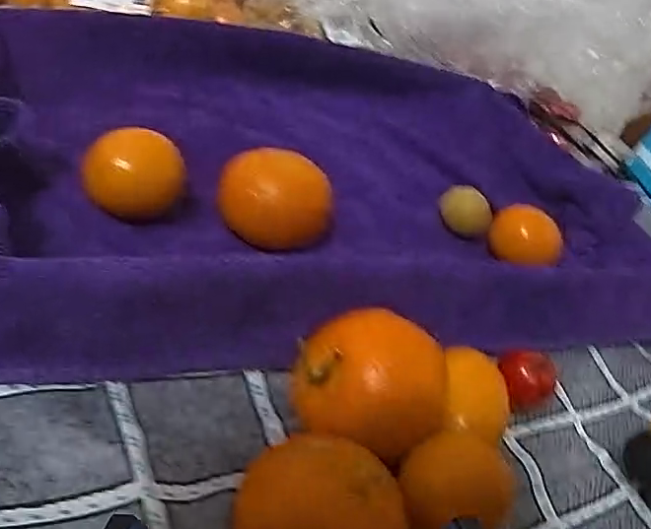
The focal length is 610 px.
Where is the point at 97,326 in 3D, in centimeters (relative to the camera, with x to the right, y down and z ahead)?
(-5.7, 1.4, 14.5)

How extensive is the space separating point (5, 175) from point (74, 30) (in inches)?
5.08

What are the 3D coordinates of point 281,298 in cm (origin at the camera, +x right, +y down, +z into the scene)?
(-1.2, 0.9, 16.7)

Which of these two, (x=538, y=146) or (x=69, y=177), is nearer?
(x=69, y=177)

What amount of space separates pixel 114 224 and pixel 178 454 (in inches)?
3.62

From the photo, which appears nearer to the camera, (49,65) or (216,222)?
(216,222)

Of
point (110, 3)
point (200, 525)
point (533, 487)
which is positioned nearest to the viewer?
point (200, 525)

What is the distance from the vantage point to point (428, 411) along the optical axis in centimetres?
15.4

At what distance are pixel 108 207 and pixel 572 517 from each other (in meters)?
0.189

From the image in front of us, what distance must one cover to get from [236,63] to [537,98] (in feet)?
0.895

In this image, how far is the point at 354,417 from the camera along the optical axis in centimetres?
14.7

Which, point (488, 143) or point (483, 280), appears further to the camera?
point (488, 143)

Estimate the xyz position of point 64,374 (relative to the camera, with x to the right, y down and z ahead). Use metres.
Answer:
(-0.069, 0.027, 0.148)

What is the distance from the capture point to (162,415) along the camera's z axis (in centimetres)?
15.4

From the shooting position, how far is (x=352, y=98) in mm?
367

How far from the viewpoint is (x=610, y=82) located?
54.4 cm

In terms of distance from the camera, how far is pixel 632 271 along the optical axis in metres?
0.260

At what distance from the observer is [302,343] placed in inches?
7.02

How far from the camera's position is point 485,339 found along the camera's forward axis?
219mm

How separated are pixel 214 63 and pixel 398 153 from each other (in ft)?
0.370

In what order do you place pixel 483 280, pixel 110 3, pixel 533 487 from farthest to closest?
pixel 110 3 > pixel 483 280 > pixel 533 487

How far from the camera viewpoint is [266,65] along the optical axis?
0.338 meters

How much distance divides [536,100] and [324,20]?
0.631 ft
